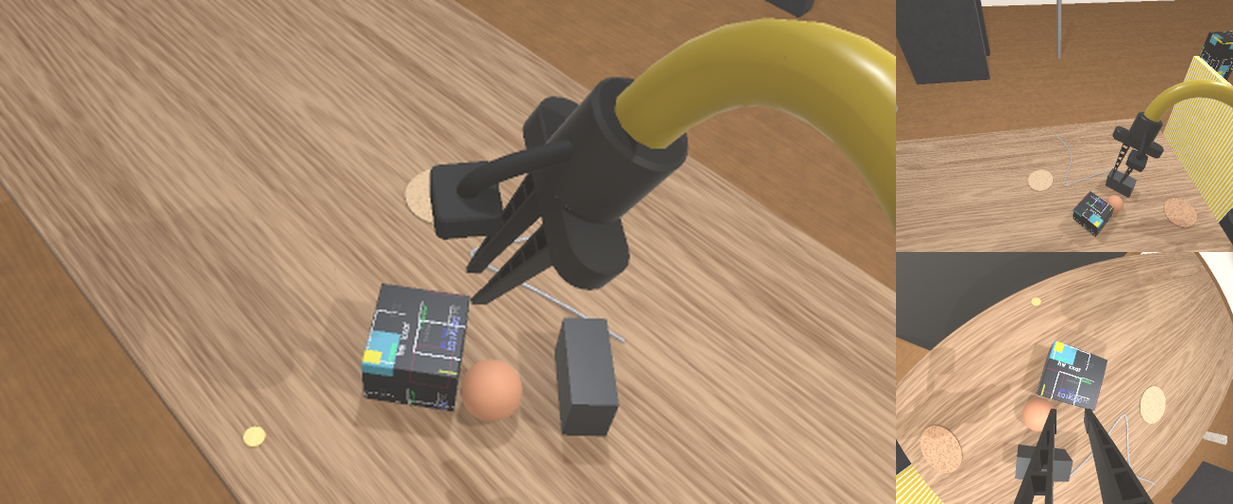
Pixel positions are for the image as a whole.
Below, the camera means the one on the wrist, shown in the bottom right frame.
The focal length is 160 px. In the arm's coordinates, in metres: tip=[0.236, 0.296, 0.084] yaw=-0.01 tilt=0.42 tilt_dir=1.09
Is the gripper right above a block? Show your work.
Block: at (1059, 463)
Going straight down, the gripper lands at: (1048, 401)
Offset right in the image: about 0.015 m
Offset up in the image: about -0.100 m
Image right, in the arm's axes = (cos(yaw), sin(yaw)) = (cos(-0.01), sin(-0.01)) = (1.000, -0.010)
Image up, in the arm's axes = (-sin(yaw), cos(yaw)) = (0.010, 1.000)
Move = offset right * image right + offset up * image up = 0.015 * (1.000, -0.010) + (-0.100) * (0.010, 1.000) = (0.014, -0.100) m
New position = tip + move = (0.236, 0.296) + (0.014, -0.100) = (0.250, 0.196) m
Distance to move = sqrt(0.014^2 + (-0.100)^2) = 0.101 m
Lined up (within 0.02 m)? 0.101 >= 0.02, so no
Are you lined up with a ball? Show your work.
Ball: at (1036, 413)
Going straight down, the gripper lands at: (1048, 401)
Offset right in the image: about -0.021 m
Offset up in the image: about -0.016 m
Image right, in the arm's axes = (cos(yaw), sin(yaw)) = (cos(-0.01), sin(-0.01)) = (1.000, -0.010)
Image up, in the arm's axes = (-sin(yaw), cos(yaw)) = (0.010, 1.000)
Move = offset right * image right + offset up * image up = -0.021 * (1.000, -0.010) + (-0.016) * (0.010, 1.000) = (-0.021, -0.016) m
New position = tip + move = (0.236, 0.296) + (-0.021, -0.016) = (0.215, 0.280) m
Distance to move = sqrt((-0.021)^2 + (-0.016)^2) = 0.026 m
Lined up (within 0.02 m)? 0.026 >= 0.02, so no
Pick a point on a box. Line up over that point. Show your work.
Box: at (1072, 376)
Going straight down, the gripper lands at: (1048, 401)
Offset right in the image: about 0.033 m
Offset up in the image: about 0.040 m
Image right, in the arm's axes = (cos(yaw), sin(yaw)) = (cos(-0.01), sin(-0.01)) = (1.000, -0.010)
Image up, in the arm's axes = (-sin(yaw), cos(yaw)) = (0.010, 1.000)
Move = offset right * image right + offset up * image up = 0.033 * (1.000, -0.010) + 0.040 * (0.010, 1.000) = (0.033, 0.040) m
New position = tip + move = (0.236, 0.296) + (0.033, 0.040) = (0.269, 0.336) m
Distance to move = sqrt(0.033^2 + 0.040^2) = 0.052 m
Lined up already (within 0.02 m)? 0.052 >= 0.02, so no
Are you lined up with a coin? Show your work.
Coin: at (1036, 301)
Going straight down, the gripper lands at: (1048, 401)
Offset right in the image: about -0.020 m
Offset up in the image: about 0.196 m
Image right, in the arm's axes = (cos(yaw), sin(yaw)) = (cos(-0.01), sin(-0.01)) = (1.000, -0.010)
Image up, in the arm's axes = (-sin(yaw), cos(yaw)) = (0.010, 1.000)
Move = offset right * image right + offset up * image up = -0.020 * (1.000, -0.010) + 0.196 * (0.010, 1.000) = (-0.018, 0.196) m
New position = tip + move = (0.236, 0.296) + (-0.018, 0.196) = (0.218, 0.492) m
Distance to move = sqrt((-0.018)^2 + 0.196^2) = 0.197 m
Lined up (within 0.02 m)? 0.197 >= 0.02, so no
